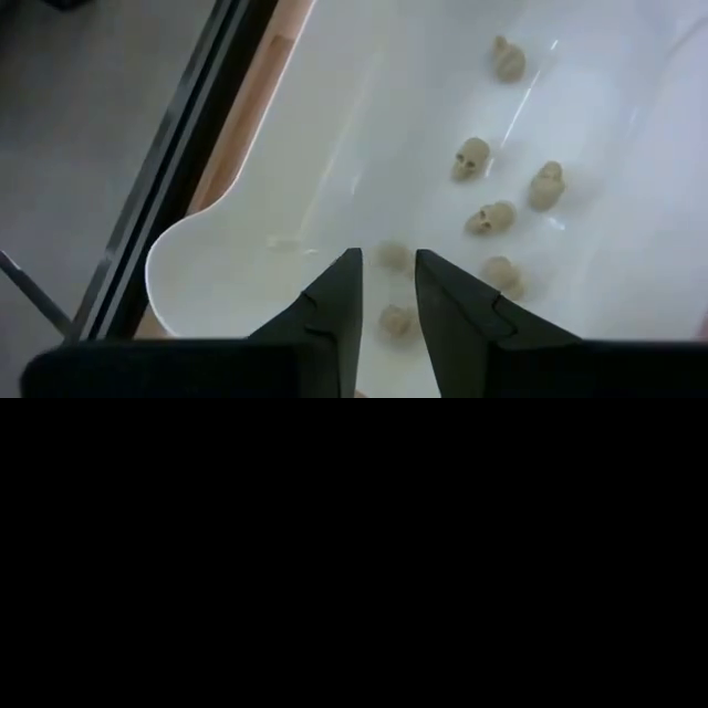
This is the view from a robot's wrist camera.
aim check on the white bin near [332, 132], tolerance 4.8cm yes
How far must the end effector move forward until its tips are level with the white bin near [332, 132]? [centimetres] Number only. 8.2
